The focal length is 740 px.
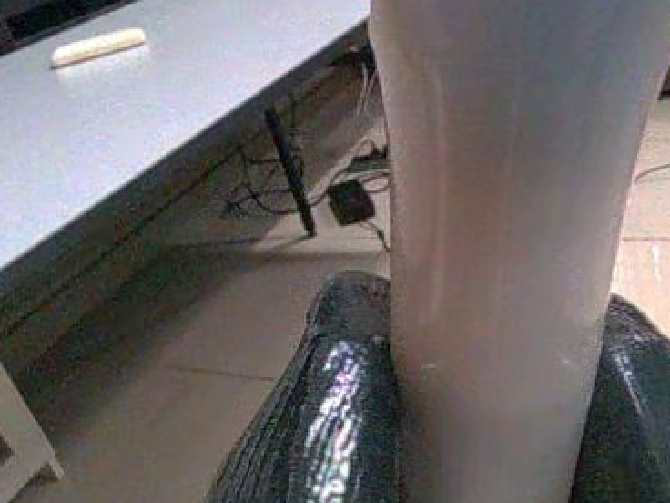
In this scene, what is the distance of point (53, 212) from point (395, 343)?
0.49 metres

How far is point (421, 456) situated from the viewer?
74 millimetres

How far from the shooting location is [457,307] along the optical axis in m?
0.06

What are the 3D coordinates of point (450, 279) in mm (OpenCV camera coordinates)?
(10, 2, 62)

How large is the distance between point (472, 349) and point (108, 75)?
0.84 metres

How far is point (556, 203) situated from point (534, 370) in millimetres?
16

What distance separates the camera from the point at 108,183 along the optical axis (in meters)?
0.54

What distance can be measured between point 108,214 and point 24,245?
62mm

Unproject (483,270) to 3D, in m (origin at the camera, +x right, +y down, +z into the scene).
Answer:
(0.012, 0.002, 0.060)

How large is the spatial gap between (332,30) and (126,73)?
22.6 centimetres

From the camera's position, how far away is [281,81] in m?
0.69

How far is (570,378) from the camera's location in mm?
66

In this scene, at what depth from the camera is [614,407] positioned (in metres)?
0.07

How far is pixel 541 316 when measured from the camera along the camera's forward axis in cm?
6.1

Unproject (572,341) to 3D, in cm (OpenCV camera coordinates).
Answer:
(2.1, 0.8, 6.4)

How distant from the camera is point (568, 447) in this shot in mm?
72

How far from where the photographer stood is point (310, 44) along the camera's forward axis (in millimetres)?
760
